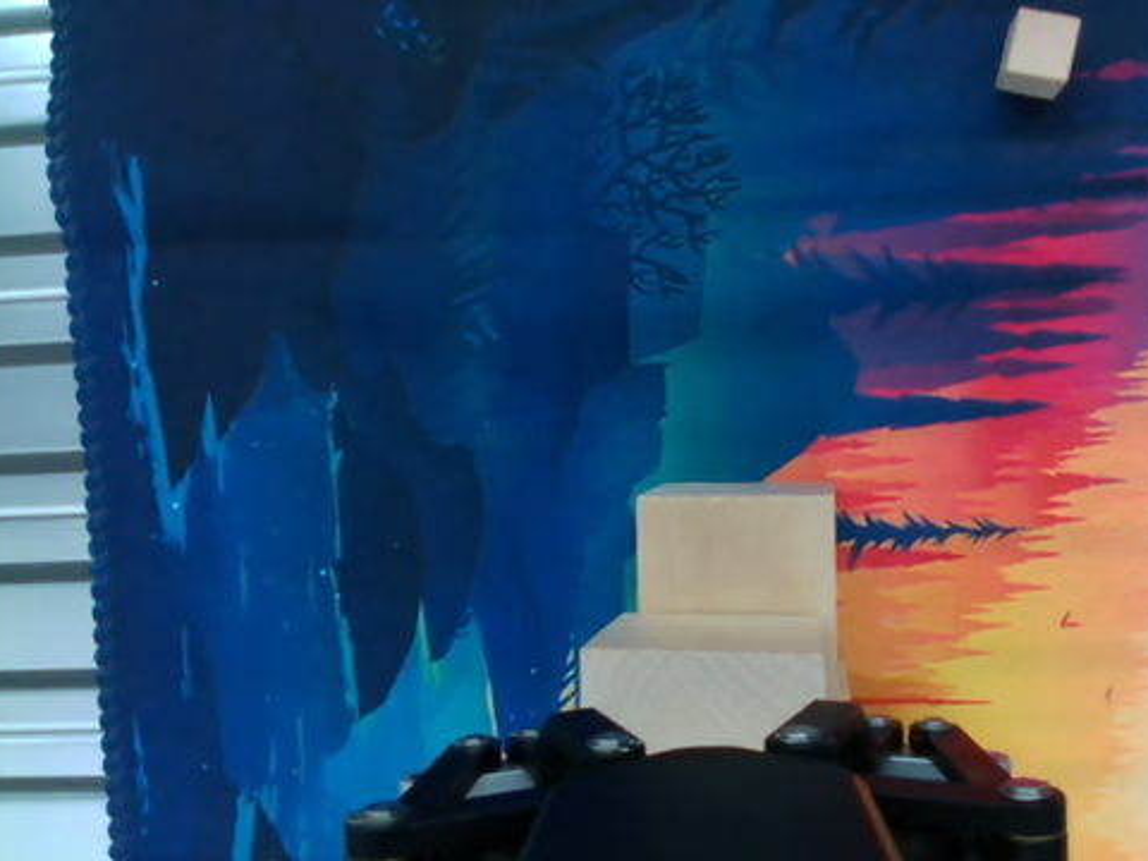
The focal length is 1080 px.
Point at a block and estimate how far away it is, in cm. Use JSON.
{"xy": [1029, 63], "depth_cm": 34.2}
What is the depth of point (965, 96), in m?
0.364
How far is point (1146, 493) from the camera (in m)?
0.363
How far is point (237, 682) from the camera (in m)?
0.395
